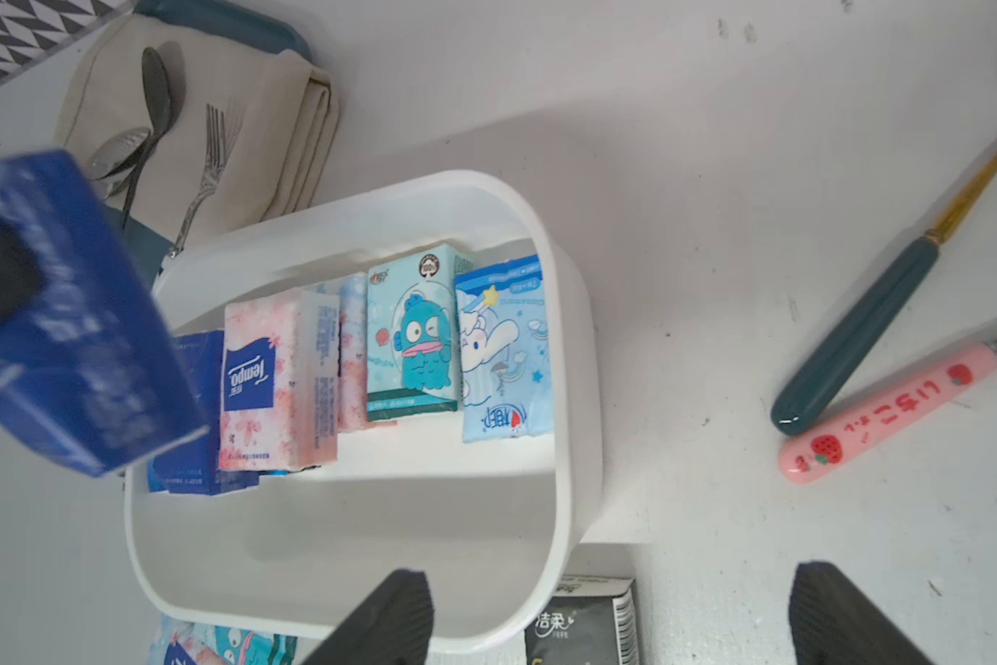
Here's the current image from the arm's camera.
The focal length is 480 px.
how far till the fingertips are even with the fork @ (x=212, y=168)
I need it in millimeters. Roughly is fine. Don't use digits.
two hundred sixty-two millimetres
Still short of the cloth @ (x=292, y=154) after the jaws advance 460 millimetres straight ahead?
no
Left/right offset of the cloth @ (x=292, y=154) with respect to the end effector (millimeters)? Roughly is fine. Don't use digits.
left by one hundred eighty-one millimetres
